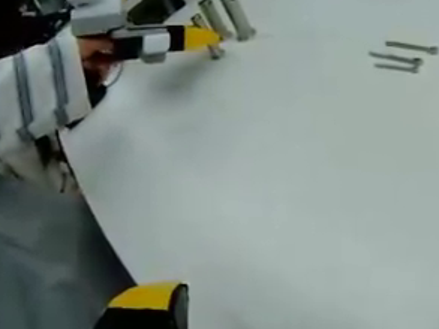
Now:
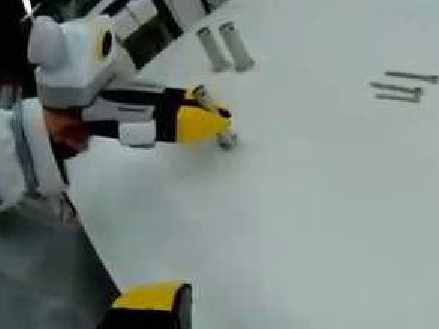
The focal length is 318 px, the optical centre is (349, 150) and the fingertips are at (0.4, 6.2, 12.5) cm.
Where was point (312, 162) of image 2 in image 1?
[310, 130]
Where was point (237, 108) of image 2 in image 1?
[238, 75]
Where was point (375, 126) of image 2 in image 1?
[374, 97]
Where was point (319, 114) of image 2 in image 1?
[319, 83]
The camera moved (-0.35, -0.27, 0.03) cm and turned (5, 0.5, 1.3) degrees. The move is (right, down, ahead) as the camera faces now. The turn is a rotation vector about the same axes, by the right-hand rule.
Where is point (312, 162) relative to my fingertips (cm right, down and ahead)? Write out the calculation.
Match in image 1: (310, 130)
Lens distortion: small
Without the rotation = (310, 130) rotated by (-5, -0.5, -1.3) degrees = (307, 159)
Parallax in x = 307 - 312 = -5 px, too small to triangulate
Depth by eye ≈ 24.5 cm
Right of the camera = (x - centre x) × depth / focal length = (312 - 349) × 24.5 / 318 = -2.9 cm
Down from the camera = (y - centre y) × depth / focal length = (162 - 150) × 24.5 / 318 = 0.9 cm
Offset = (right, down, depth) - fingertips = (-2.9, 0.9, 24.5) - (0.4, 6.2, 12.5) = (-3.3, -5.3, 12.0) cm
Would closing now pinch that exact spot? no
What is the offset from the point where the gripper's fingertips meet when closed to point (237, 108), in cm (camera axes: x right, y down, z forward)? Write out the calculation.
Match in image 1: (238, 75)
Lens distortion: small
Without the rotation = (238, 75) rotated by (-5, -0.5, -1.3) degrees = (235, 106)
Parallax in x = 235 - 237 = -2 px, too small to triangulate
Depth by eye ≈ 32.7 cm
Right of the camera ≈ -12.2 cm
Down from the camera ≈ -4.5 cm
Offset = (right, down, depth) - fingertips = (-12.2, -4.5, 32.7) - (0.4, 6.2, 12.5) = (-12.6, -10.7, 20.2) cm
Would closing now pinch that exact spot? no
